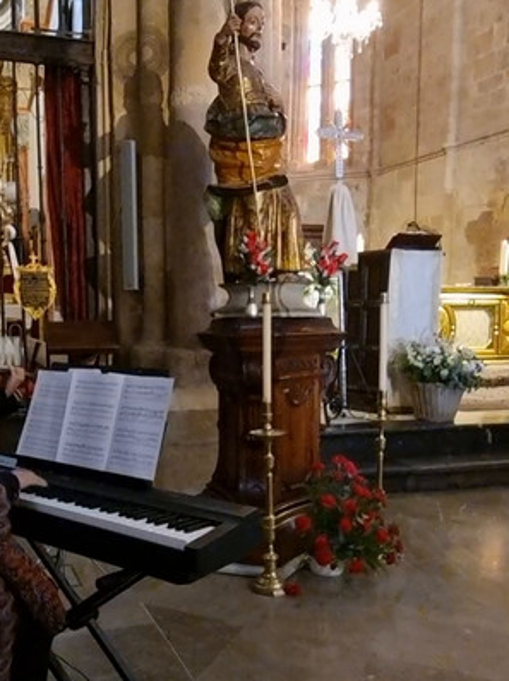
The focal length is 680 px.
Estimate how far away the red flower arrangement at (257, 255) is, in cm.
341.8
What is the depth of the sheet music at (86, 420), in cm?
204.1
